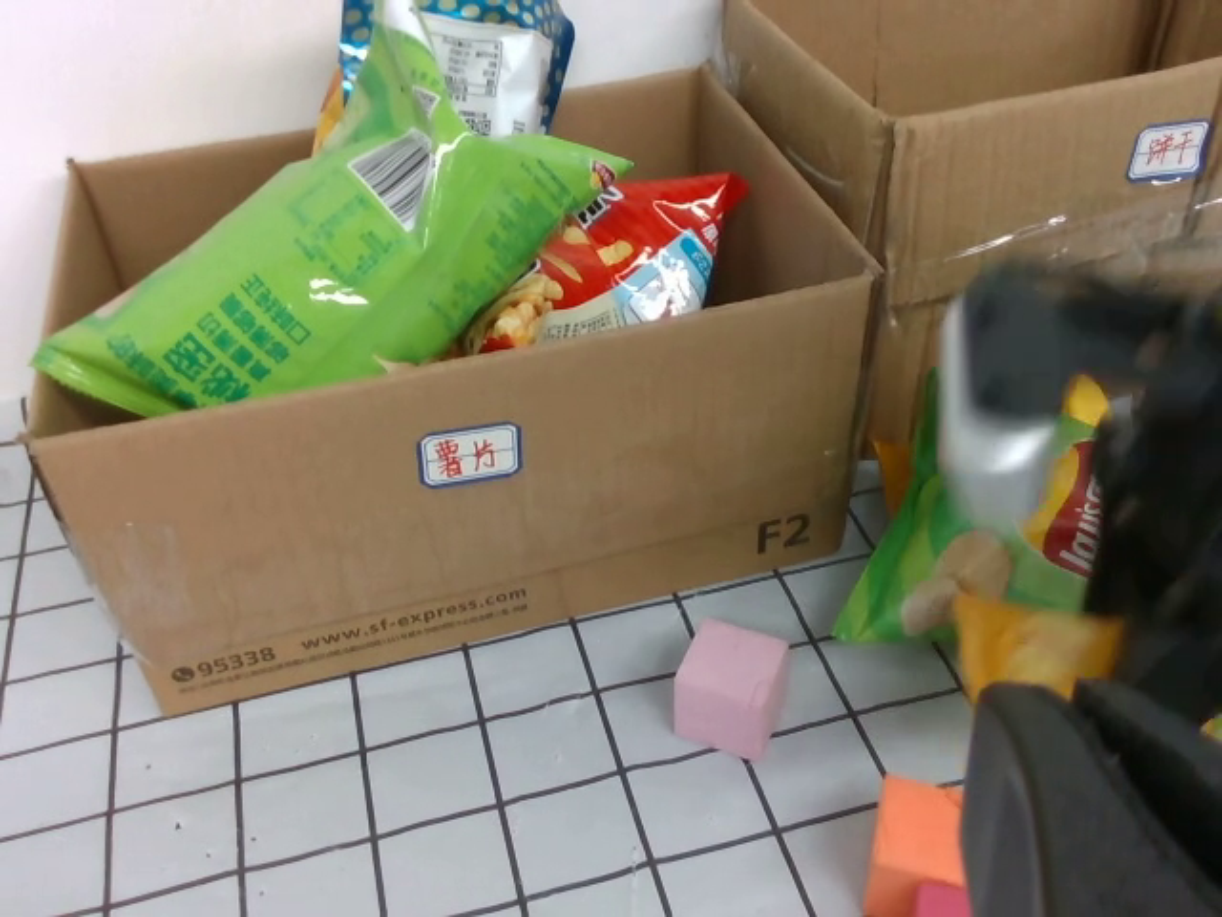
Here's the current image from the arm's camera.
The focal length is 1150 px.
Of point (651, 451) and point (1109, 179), point (651, 451) is lower.
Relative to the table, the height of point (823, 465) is 6.1 cm.
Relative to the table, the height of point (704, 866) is 0.0 cm.
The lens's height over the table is 38.4 cm.
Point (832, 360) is 11.7 cm above the table.
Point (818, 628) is 0.0 cm above the table.
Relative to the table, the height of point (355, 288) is 17.1 cm.
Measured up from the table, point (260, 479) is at 12.1 cm.
